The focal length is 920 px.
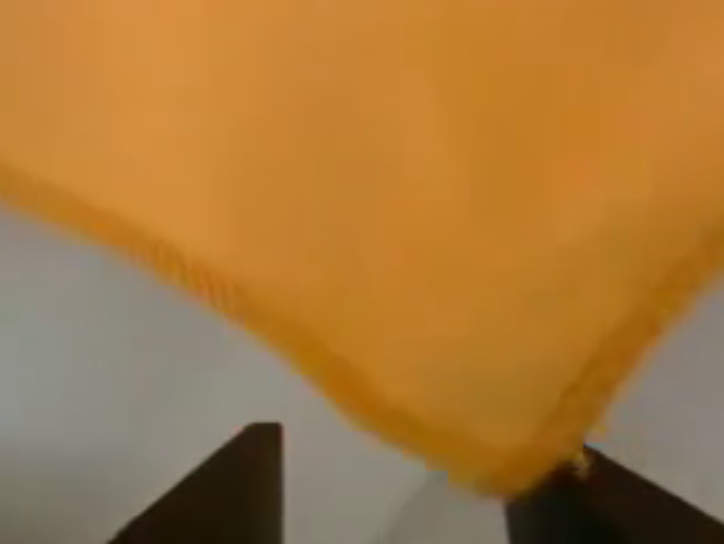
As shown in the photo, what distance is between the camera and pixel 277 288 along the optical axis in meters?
0.146

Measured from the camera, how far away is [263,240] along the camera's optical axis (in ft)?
0.472

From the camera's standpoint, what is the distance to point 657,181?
0.450 ft

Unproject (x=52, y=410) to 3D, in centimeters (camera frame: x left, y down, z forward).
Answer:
(5.5, 2.5, 15.8)

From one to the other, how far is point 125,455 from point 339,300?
5.0cm

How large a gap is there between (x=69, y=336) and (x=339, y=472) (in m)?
0.052

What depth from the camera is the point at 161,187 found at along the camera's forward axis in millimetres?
142

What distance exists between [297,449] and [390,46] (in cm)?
6.9

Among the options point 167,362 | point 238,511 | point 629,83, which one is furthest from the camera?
point 167,362

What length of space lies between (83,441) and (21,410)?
1.2cm

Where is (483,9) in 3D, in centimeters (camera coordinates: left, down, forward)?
(-1.7, -3.7, 13.1)

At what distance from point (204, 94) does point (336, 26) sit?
0.022 meters

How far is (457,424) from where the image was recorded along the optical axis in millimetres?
152

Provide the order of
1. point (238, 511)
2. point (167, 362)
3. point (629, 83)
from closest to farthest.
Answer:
point (238, 511) < point (629, 83) < point (167, 362)

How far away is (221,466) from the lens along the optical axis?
88mm

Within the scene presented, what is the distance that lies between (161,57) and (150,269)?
0.034 meters

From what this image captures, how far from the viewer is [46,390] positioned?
156 mm

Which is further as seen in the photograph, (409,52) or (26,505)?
(26,505)

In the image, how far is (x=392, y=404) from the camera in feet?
0.497

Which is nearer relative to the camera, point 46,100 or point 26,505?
point 46,100

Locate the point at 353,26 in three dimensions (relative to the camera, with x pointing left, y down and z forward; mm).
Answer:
(2, -35, 133)

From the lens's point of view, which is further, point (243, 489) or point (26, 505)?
point (26, 505)

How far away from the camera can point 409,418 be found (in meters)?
0.152
